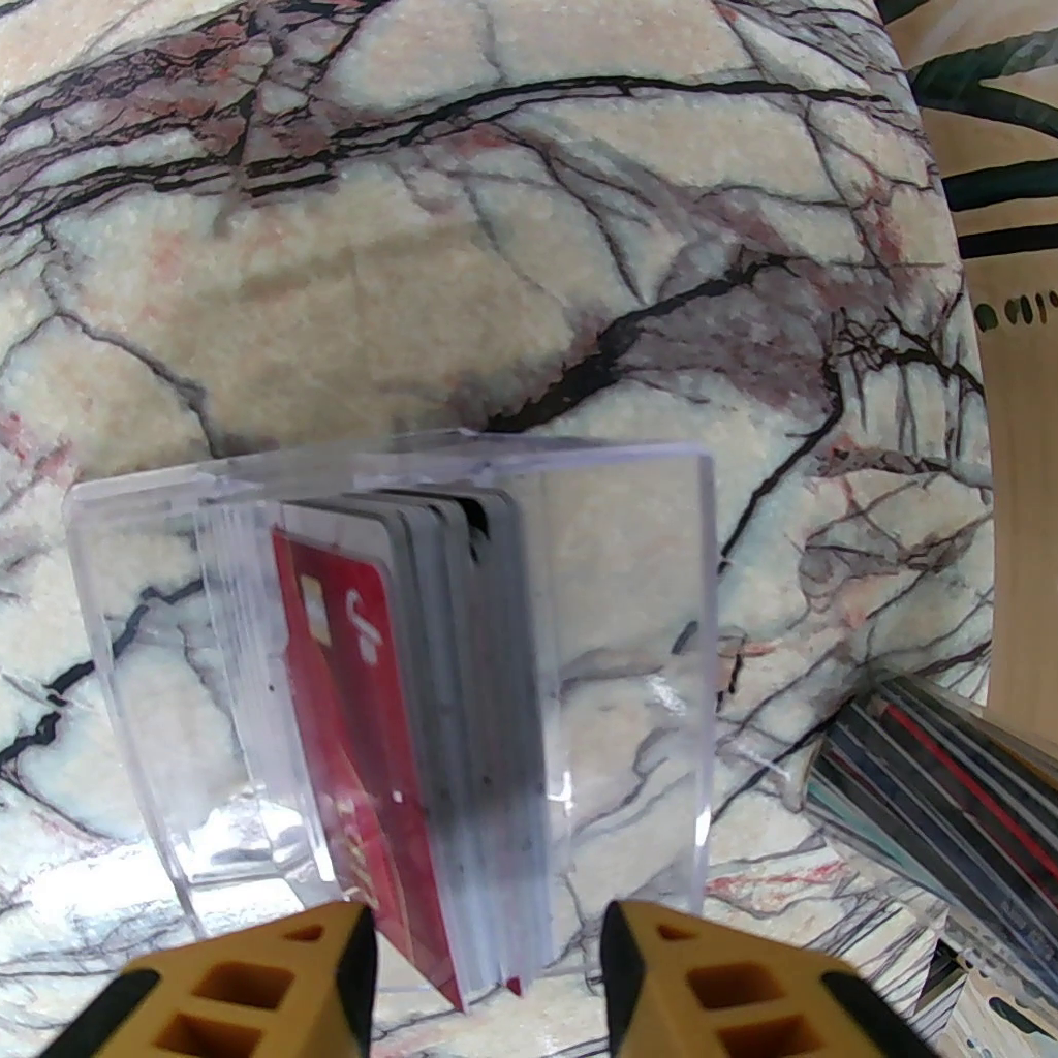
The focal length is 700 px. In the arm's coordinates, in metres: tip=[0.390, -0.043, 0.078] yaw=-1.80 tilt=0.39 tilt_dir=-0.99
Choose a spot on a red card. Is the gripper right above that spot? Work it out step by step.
Red card: pixel (347, 688)
Going straight down, the gripper lands at: (494, 841)
Error right in the image: about -0.019 m
Error up in the image: about 0.021 m
Image right, in the arm's axes = (cos(yaw), sin(yaw)) = (cos(-1.80), sin(-1.80)) = (-0.227, -0.974)
Image up, in the arm's axes = (-sin(yaw), cos(yaw)) = (0.974, -0.227)
Move = error right * image right + error up * image up = -0.019 * (-0.227, -0.974) + 0.021 * (0.974, -0.227) = (0.025, 0.014) m
New position = tip + move = (0.390, -0.043) + (0.025, 0.014) = (0.415, -0.029) m
Length of the move = sqrt(0.025^2 + 0.014^2) = 0.029 m
Lined up (within 0.02 m)? 0.029 >= 0.02, so no
